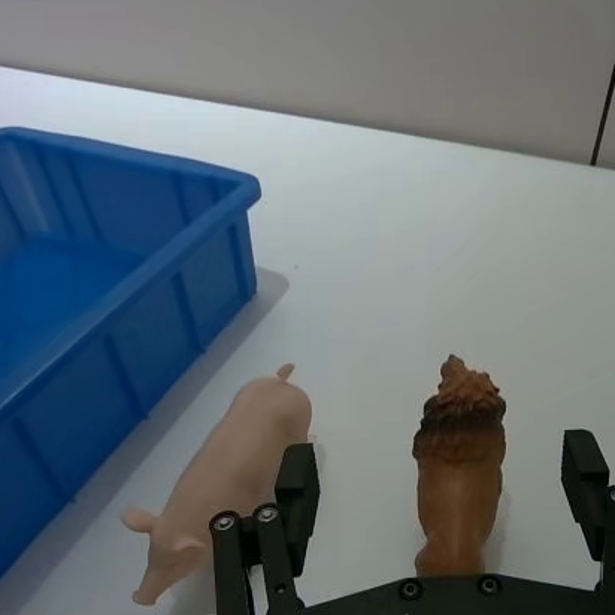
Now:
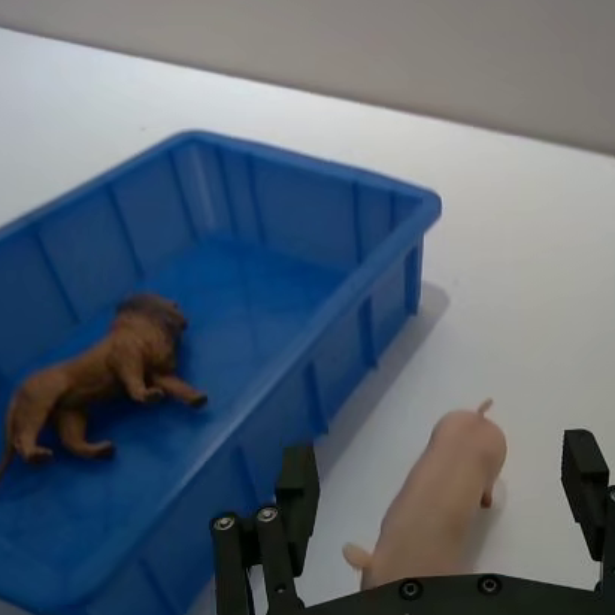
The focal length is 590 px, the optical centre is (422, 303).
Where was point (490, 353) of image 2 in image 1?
[324, 329]
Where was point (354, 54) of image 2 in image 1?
[206, 54]
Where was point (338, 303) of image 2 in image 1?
[139, 283]
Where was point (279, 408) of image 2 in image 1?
[75, 388]
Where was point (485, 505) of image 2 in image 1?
hidden
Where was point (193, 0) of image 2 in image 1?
[32, 2]
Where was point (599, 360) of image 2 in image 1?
[429, 329]
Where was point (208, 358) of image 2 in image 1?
[29, 356]
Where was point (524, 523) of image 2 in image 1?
[342, 482]
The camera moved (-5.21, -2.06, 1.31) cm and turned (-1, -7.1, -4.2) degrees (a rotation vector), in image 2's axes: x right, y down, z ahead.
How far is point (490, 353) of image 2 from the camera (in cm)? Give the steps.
Same point in image 1: (324, 329)
Lens distortion: small
Without the rotation = (324, 329) rotated by (1, 7.1, 4.2) degrees = (397, 314)
Disparity in x = 397 − 490 = -93 px
Pixels from centre = 397 − 422 = -25 px
Depth = (focal length × move right − pixels from centre × move ahead) ÷ disparity = (590 × (-5.21) − (-25) × 1.31) ÷ (-93) = (-3073.9 − (-32.75)) ÷ (-93) = -3041.15 ÷ (-93) = 32.7 cm
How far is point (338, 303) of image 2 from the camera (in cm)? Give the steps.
Same point in image 1: (139, 283)
Lens distortion: small
Without the rotation = (139, 283) rotated by (1, 7.1, 4.2) degrees = (226, 257)
Disparity in x = 226 − 338 = -112 px
Pixels from centre = 226 − 422 = -196 px
Depth = (focal length × move right − pixels from centre × move ahead) ÷ disparity = (590 × (-5.21) − (-196) × 1.31) ÷ (-112) = (-3073.9 − (-256.76)) ÷ (-112) = -2817.14 ÷ (-112) = 25.2 cm
